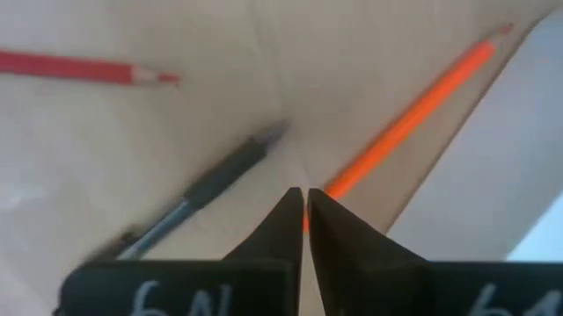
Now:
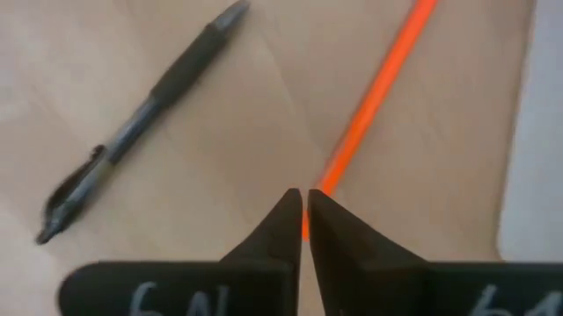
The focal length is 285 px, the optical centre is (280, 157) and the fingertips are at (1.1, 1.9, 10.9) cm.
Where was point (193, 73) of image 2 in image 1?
[227, 180]
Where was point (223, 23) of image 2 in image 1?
[264, 137]
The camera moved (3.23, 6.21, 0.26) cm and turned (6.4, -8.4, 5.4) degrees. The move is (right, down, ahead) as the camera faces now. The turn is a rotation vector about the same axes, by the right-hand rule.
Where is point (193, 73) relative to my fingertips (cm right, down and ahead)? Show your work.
In image 1: (227, 180)
Lens distortion: small
With the camera's turn undone = (227, 180) rotated by (-6.4, 8.4, -5.4) degrees = (273, 215)
Shift in y = 215 - 73 = 142 px
Pixels from centre = 215 - 157 = 58 px
Depth = (focal length · move down - pixels from centre · move ahead) / shift = (285 · 6.21 - 58 · 0.26) / 142 = (1769.85 - 15.08) / 142 = 1754.77 / 142 = 12.4 cm
Right of the camera = (x - centre x) · depth / focal length = (193 - 280) · 12.4 / 285 = -3.8 cm
Down from the camera = (y - centre y) · depth / focal length = (73 - 157) · 12.4 / 285 = -3.7 cm
Offset = (right, down, depth) - fingertips = (-3.8, -3.7, 12.4) - (1.1, 1.9, 10.9) = (-4.9, -5.6, 1.5) cm
If I closed now, would that point be between the fingertips? no
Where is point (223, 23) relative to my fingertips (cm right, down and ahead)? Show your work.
In image 1: (264, 137)
Lens distortion: small
With the camera's turn undone = (264, 137) rotated by (-6.4, 8.4, -5.4) degrees = (306, 168)
Shift in y = 168 - 23 = 145 px
Pixels from centre = 168 - 157 = 11 px
Depth = (focal length · move down - pixels from centre · move ahead) / shift = (285 · 6.21 - 11 · 0.26) / 145 = (1769.85 - 2.86) / 145 = 1766.99 / 145 = 12.2 cm
Right of the camera = (x - centre x) · depth / focal length = (223 - 280) · 12.2 / 285 = -2.4 cm
Down from the camera = (y - centre y) · depth / focal length = (23 - 157) · 12.2 / 285 = -5.7 cm
Offset = (right, down, depth) - fingertips = (-2.4, -5.7, 12.2) - (1.1, 1.9, 10.9) = (-3.5, -7.6, 1.3) cm
If I closed now, would that point be between the fingertips? no
